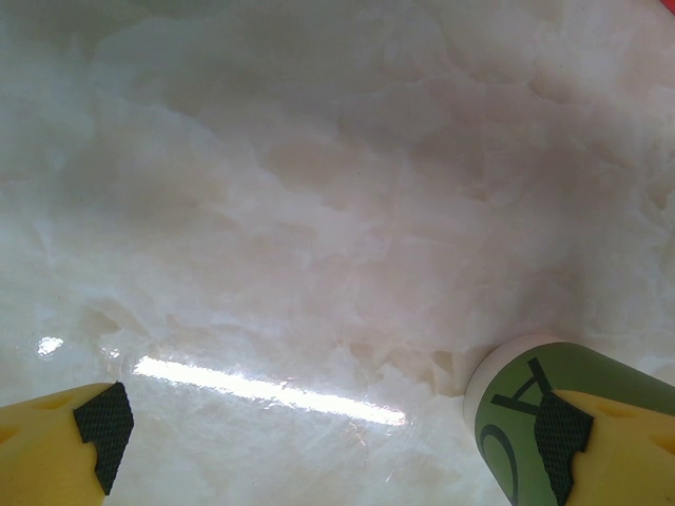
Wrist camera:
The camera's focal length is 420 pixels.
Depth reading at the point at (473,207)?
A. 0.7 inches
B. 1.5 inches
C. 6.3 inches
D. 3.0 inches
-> C.
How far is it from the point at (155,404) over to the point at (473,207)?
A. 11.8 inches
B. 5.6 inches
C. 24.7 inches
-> B.
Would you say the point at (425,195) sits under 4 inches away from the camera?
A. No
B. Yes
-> A.
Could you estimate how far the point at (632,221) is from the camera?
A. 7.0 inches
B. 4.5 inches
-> A.
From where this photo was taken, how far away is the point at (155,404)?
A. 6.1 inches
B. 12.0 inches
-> A.
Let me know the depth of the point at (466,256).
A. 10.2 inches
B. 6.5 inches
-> B.
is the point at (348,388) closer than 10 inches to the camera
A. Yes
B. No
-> A.
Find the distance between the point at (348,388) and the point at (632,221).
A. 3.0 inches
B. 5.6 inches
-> B.
